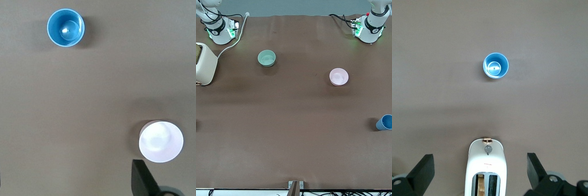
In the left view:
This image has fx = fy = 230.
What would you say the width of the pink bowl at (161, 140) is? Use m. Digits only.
0.123
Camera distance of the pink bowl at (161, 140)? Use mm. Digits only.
633
